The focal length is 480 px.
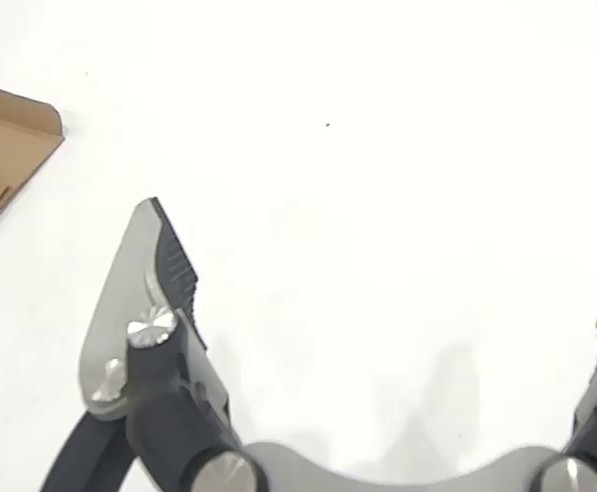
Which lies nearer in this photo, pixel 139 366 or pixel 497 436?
pixel 139 366

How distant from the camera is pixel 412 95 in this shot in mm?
343

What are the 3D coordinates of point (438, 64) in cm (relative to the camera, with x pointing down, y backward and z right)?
(-14.9, -35.9, 11.7)

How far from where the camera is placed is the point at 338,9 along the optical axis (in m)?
0.392

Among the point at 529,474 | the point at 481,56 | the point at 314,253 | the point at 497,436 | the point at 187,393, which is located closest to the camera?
the point at 529,474

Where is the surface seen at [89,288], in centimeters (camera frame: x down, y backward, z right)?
(2.1, -27.7, -10.7)

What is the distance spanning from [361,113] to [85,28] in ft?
0.758

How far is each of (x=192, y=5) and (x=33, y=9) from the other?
4.92 inches

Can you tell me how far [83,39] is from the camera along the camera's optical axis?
37.2cm

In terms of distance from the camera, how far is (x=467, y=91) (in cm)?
34.5

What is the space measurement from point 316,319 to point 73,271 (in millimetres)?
134

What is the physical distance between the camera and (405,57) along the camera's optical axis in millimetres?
364

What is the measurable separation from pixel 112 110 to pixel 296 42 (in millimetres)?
148

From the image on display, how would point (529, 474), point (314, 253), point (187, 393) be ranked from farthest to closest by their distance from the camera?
1. point (314, 253)
2. point (187, 393)
3. point (529, 474)

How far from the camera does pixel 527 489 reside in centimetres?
6.0

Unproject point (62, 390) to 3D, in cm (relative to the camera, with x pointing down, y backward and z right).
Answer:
(6.6, -25.3, -10.8)

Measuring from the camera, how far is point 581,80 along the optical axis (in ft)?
1.143

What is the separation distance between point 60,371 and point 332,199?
168mm

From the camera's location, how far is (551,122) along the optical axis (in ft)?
1.074

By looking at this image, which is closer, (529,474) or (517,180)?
(529,474)

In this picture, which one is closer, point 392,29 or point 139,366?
point 139,366

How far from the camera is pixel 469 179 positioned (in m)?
0.306

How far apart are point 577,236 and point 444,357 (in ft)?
0.407
